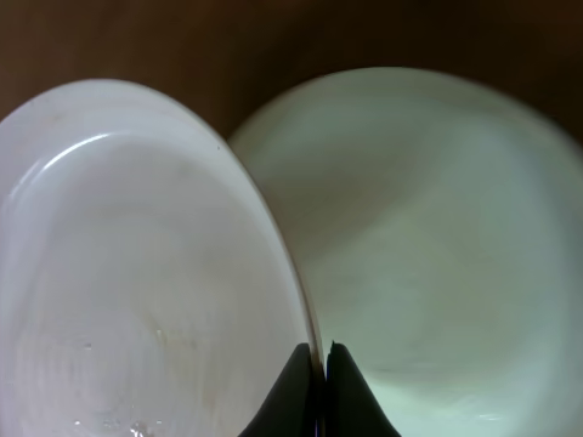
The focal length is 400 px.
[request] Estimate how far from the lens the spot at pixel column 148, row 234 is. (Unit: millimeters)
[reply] It's roughly 127mm from the lens.
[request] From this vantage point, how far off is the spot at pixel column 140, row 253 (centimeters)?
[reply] It's roughly 12.9cm from the lens.
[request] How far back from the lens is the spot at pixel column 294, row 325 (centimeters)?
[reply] The camera is 10.8cm from the spot at pixel column 294, row 325.
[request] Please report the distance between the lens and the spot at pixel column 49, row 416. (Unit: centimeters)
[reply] Its depth is about 14.5cm.
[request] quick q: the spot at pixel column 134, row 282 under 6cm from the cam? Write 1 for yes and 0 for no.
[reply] 0
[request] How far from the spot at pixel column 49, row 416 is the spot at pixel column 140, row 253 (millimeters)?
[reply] That's roughly 72mm.
